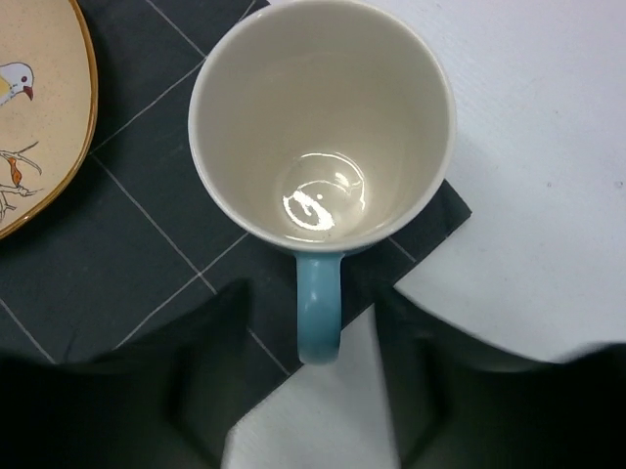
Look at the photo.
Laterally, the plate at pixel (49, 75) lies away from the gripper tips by 15.1 cm to the left.
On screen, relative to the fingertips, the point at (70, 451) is lower.
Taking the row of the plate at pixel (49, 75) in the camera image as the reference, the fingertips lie below it.
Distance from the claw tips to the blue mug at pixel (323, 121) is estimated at 6.9 cm.
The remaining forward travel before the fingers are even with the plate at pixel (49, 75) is 12.9 cm.
